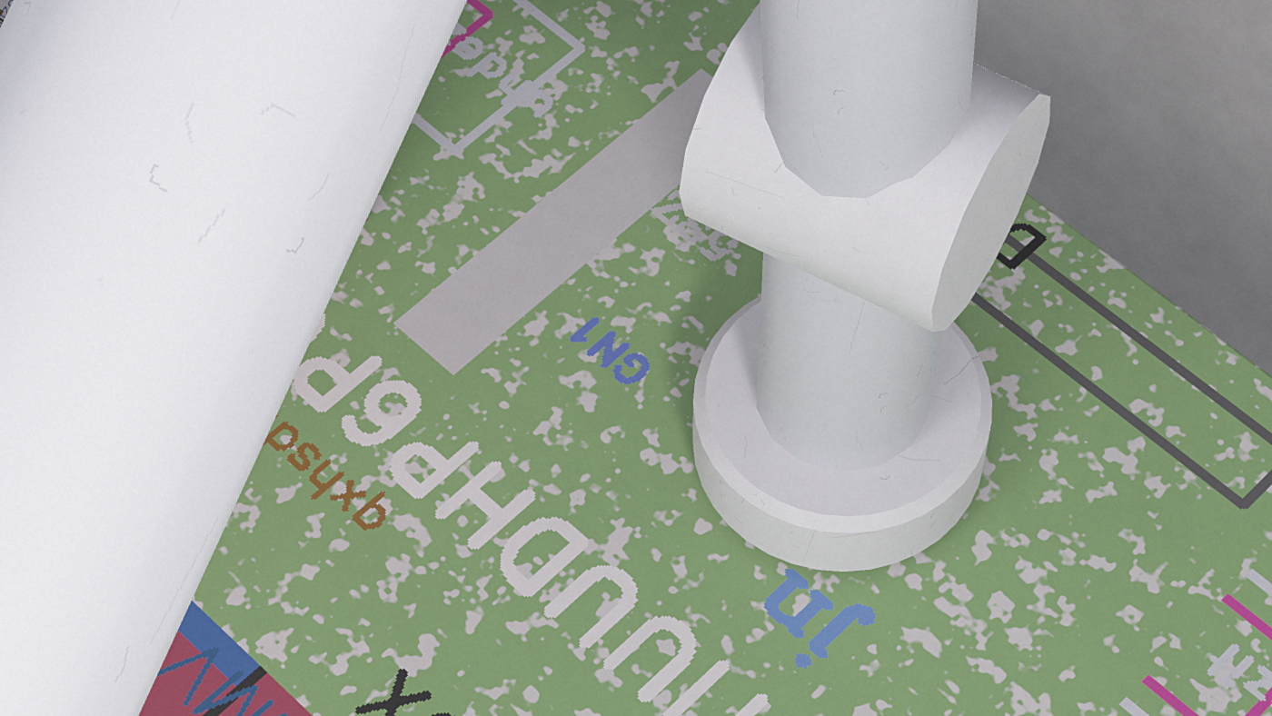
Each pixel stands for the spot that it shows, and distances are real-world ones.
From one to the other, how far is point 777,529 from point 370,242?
19.4 centimetres

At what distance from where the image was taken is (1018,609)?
95.2 cm

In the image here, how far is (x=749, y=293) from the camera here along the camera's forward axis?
101.8 centimetres

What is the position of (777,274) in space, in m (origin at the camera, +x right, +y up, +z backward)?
(0.043, 0.025, -0.867)

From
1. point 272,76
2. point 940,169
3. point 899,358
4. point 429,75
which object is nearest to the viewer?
point 272,76

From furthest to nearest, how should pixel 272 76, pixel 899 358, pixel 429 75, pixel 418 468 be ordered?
pixel 418 468 > pixel 899 358 > pixel 429 75 > pixel 272 76

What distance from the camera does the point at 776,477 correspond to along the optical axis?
0.939 meters

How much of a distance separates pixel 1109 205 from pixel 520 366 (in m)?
0.720

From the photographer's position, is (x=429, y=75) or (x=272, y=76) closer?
(x=272, y=76)

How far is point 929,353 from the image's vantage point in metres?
0.903

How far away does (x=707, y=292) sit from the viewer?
1.018 m

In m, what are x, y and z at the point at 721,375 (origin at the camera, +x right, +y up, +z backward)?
(0.029, -0.006, -0.959)

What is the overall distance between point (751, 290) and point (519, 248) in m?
0.085

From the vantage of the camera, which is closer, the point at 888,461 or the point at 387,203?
the point at 888,461

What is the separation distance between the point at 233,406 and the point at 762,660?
0.562 m

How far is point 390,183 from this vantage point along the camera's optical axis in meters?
1.045

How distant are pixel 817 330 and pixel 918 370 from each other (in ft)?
0.153

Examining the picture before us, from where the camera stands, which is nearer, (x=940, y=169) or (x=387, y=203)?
(x=940, y=169)

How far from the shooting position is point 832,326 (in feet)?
2.846

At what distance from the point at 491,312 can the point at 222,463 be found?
0.616m

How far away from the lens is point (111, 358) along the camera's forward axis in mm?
384

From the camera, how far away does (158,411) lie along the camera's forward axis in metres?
0.388

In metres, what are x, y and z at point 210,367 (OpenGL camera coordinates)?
(-0.058, -0.001, -0.392)
